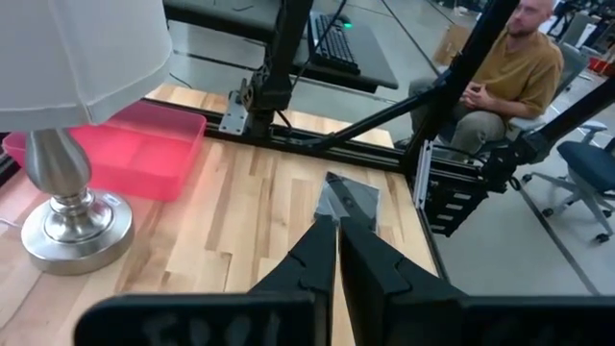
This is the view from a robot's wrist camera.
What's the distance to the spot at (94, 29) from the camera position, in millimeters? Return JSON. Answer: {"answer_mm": 200}
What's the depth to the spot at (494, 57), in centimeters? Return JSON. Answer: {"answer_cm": 171.3}
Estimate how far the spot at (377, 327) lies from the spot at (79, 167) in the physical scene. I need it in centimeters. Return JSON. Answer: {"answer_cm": 40.6}
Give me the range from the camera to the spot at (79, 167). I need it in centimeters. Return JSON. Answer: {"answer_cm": 35.6}
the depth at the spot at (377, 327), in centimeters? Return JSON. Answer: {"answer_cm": 6.6}
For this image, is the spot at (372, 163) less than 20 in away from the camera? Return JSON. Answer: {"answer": false}
